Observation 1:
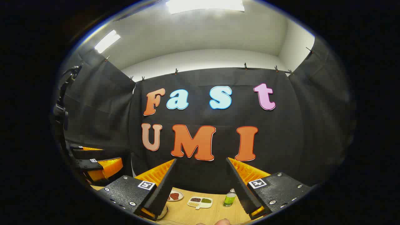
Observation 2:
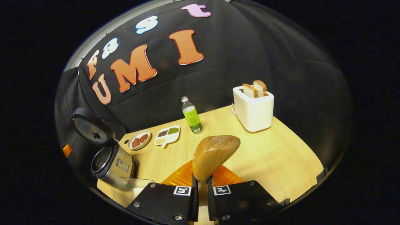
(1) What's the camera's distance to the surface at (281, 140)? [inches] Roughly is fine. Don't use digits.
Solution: Eleven inches.
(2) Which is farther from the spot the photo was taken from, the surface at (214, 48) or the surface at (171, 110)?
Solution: The surface at (171, 110).
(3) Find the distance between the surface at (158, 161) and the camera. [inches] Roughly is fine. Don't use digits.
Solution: Fifteen inches.
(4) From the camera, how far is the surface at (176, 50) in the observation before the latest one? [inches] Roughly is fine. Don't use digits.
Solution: Seventy-eight inches.
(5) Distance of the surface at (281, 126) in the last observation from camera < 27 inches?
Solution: Yep.
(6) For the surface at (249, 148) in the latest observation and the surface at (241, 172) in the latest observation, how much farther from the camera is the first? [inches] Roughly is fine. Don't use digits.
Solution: Three inches.
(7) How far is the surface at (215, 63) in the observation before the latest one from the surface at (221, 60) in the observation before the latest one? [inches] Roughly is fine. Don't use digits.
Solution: Six inches.
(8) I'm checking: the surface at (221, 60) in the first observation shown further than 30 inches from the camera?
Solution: Yep.
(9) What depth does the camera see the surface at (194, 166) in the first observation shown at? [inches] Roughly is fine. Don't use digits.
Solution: Twenty-eight inches.
